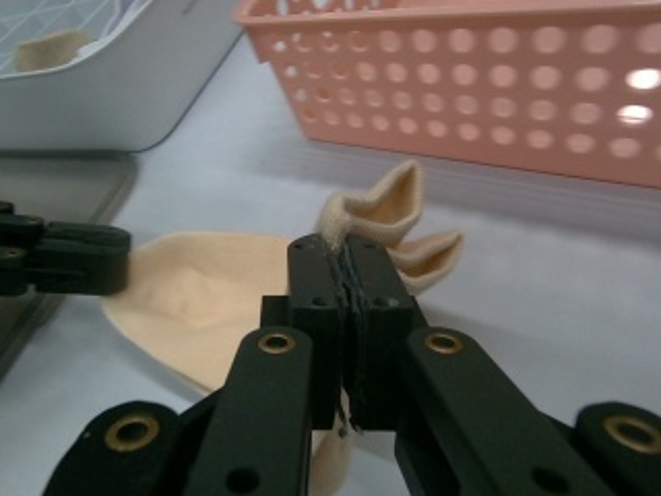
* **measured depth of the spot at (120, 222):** 28.3 centimetres
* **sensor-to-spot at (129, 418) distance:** 5.5 centimetres
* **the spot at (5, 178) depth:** 35.7 centimetres
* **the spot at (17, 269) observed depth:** 18.1 centimetres
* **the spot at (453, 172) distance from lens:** 22.8 centimetres
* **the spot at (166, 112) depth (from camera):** 31.8 centimetres
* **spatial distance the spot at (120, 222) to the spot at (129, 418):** 25.6 centimetres
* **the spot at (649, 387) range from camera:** 15.2 centimetres
